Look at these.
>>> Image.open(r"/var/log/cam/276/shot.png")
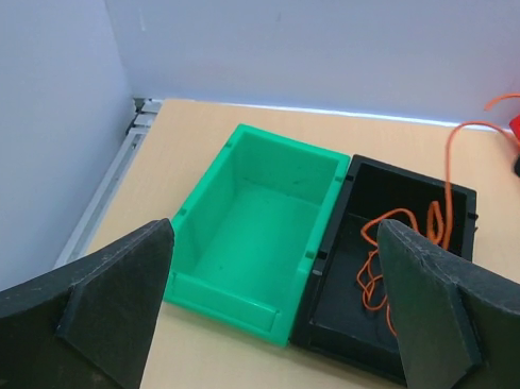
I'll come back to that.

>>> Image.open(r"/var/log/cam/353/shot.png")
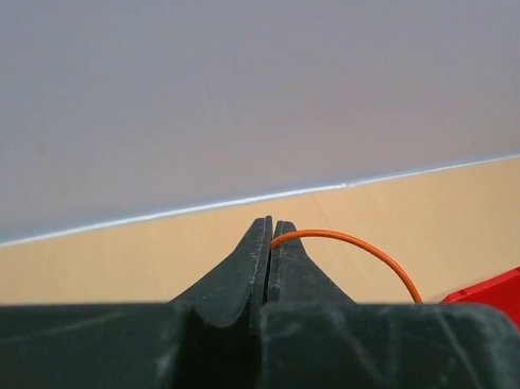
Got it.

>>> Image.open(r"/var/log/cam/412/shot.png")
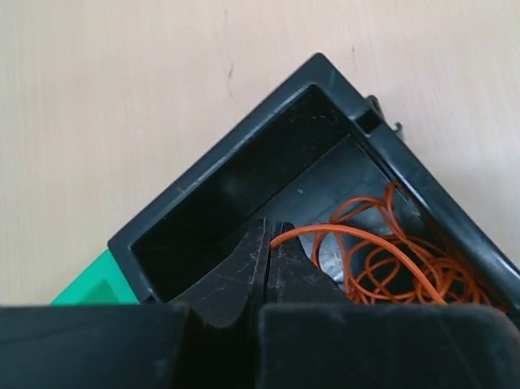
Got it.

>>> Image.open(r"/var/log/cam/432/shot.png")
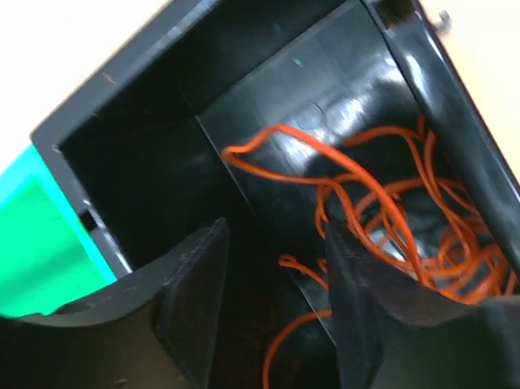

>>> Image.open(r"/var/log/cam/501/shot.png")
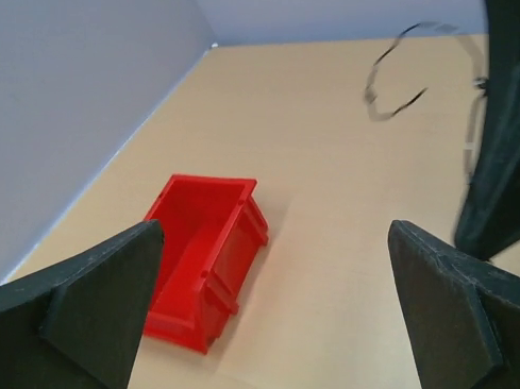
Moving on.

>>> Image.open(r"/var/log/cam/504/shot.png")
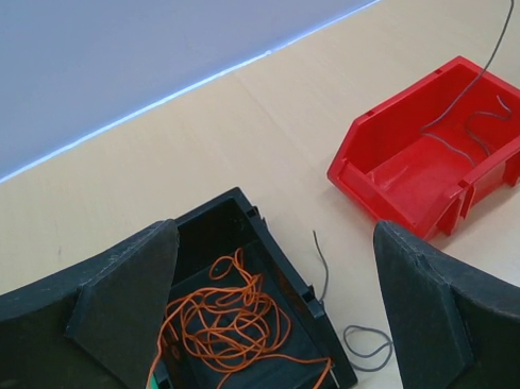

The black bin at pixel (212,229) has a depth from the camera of 37.6 cm.
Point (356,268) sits 38.1 cm from the camera.
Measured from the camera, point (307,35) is 60.9 cm away.
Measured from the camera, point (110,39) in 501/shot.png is 71.2 cm away.
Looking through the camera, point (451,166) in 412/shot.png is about 20.2 cm away.
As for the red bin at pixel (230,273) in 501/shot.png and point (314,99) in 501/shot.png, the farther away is point (314,99) in 501/shot.png.
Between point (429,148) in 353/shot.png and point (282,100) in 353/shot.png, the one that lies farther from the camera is point (429,148) in 353/shot.png.
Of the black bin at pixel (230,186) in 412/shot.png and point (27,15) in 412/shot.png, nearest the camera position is the black bin at pixel (230,186) in 412/shot.png.
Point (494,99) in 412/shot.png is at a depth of 19.5 cm.
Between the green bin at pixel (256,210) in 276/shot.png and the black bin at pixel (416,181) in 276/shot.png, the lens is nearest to the black bin.
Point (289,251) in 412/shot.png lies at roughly 10.9 cm from the camera.
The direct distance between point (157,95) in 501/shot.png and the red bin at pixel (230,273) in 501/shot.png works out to 49.6 cm.
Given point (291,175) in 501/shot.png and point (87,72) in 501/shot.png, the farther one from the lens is point (87,72) in 501/shot.png.
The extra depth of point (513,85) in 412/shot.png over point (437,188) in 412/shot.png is 5.8 cm.
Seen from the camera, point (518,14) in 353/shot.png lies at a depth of 54.0 cm.
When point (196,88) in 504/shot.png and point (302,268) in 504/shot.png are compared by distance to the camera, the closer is point (302,268) in 504/shot.png.
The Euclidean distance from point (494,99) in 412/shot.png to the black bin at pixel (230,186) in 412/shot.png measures 13.7 cm.
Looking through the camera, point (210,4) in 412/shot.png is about 26.5 cm away.
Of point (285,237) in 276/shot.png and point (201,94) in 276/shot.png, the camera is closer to point (285,237) in 276/shot.png.
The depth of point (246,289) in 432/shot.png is 17.7 cm.
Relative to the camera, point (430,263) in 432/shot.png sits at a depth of 17.1 cm.
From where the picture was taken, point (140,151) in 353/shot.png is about 51.3 cm away.
